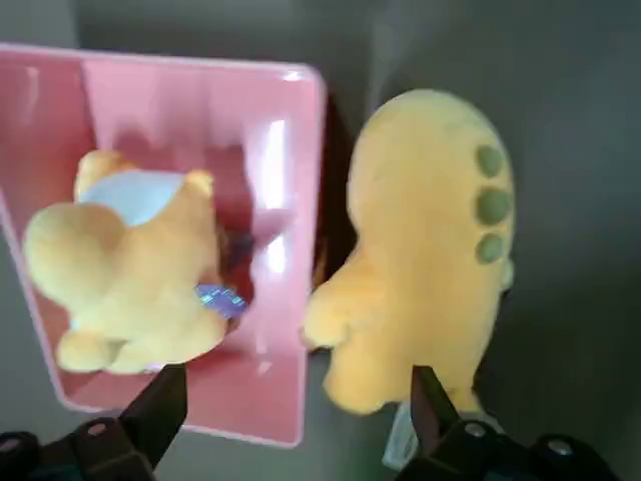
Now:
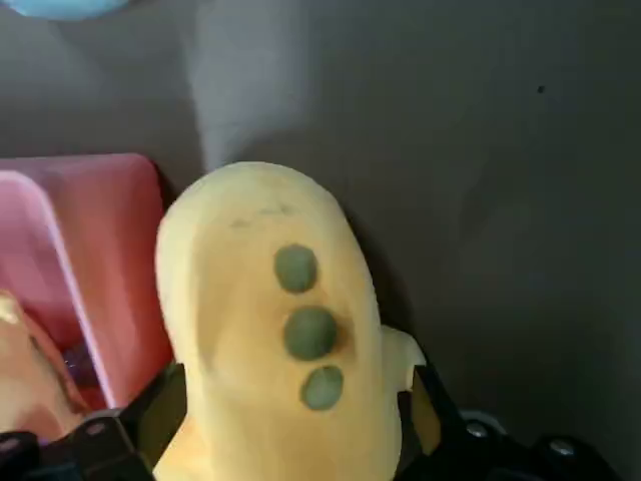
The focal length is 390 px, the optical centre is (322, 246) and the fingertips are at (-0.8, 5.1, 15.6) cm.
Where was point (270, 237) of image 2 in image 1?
[473, 138]
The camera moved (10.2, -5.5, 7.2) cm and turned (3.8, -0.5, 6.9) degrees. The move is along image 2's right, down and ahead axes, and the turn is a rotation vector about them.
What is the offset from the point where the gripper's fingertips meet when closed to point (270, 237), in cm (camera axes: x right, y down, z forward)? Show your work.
Same point in image 1: (473, 138)
Lens distortion: small
Without the rotation = (473, 138) rotated by (-3.8, 0.5, -6.9) degrees = (462, 148)
Shift in x = 462 - 270 = 192 px
Pixels from centre = 462 - 322 = 140 px
Depth = (focal length * move right - pixels from centre * move ahead) / shift = (390 * 10.2 - 140 * 7.2) / 192 = (3978 - 1008) / 192 = 2970 / 192 = 15.5 cm
Right of the camera = (x - centre x) * depth / focal length = (270 - 322) * 15.5 / 390 = -2.1 cm
Down from the camera = (y - centre y) * depth / focal length = (237 - 246) * 15.5 / 390 = -0.4 cm
Offset = (right, down, depth) - fingertips = (-2.1, -0.4, 15.5) - (-0.8, 5.1, 15.6) = (-1.3, -5.5, -0.1) cm
Would closing now pinch that exact spot? no
